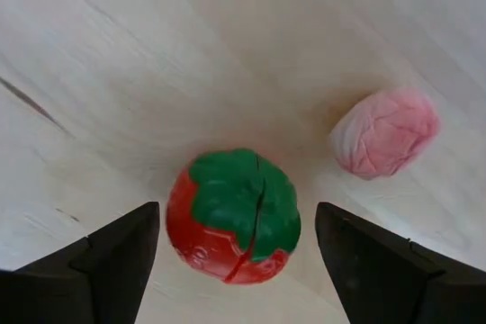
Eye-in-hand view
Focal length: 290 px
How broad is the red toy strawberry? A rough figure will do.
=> roughly 40 millimetres
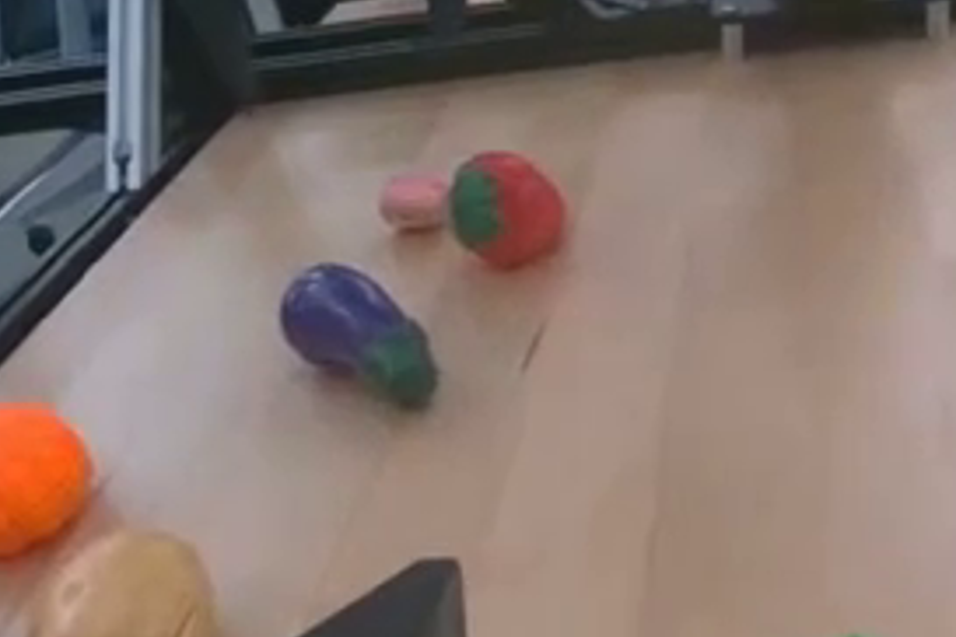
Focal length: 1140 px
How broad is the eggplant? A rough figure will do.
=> roughly 32 millimetres
